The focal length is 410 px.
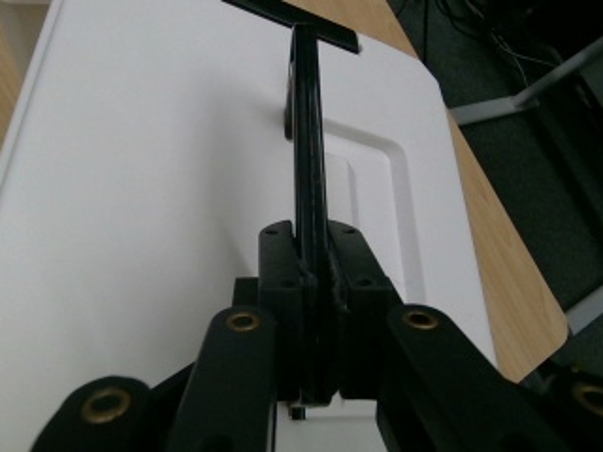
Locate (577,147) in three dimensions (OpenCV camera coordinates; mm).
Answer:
(1147, -327, 1784)

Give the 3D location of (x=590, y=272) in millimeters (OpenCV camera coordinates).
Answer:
(1053, 168, 1566)

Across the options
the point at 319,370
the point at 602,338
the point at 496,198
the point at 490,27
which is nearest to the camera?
the point at 319,370

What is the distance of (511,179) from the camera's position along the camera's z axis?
1.535 m

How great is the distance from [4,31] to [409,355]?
0.372m

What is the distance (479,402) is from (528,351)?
41.1cm

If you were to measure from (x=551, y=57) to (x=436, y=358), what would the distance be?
2316mm

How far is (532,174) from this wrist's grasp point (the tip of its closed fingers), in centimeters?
173.1

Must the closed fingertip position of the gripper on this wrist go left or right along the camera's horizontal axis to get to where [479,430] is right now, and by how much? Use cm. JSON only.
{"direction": "right", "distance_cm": 2.1}

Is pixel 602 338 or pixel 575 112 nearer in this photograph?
pixel 602 338

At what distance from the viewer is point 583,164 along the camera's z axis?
1.762 m

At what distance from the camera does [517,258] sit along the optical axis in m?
0.438

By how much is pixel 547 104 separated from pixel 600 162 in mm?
338

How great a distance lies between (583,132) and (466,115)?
705mm

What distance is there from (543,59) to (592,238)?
842 mm

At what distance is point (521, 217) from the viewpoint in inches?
58.71

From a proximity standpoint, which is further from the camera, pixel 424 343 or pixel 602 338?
pixel 602 338

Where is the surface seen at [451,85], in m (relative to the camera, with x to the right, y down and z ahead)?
(0.562, -0.531, 1.584)

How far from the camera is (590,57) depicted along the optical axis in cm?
139.0

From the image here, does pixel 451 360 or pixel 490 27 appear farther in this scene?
pixel 490 27

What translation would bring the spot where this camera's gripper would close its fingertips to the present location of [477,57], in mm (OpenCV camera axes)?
(713, -694, 1600)

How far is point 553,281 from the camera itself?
1.461 meters

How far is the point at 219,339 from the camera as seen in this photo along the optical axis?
66 mm

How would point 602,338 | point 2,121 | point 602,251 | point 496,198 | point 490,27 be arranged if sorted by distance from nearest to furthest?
point 2,121, point 496,198, point 602,338, point 602,251, point 490,27

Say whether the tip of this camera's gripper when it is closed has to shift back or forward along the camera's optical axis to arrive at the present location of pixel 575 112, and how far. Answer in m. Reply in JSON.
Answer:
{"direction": "forward", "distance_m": 1.752}

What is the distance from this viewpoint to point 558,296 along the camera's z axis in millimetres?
1449

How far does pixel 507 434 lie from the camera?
5.1 cm
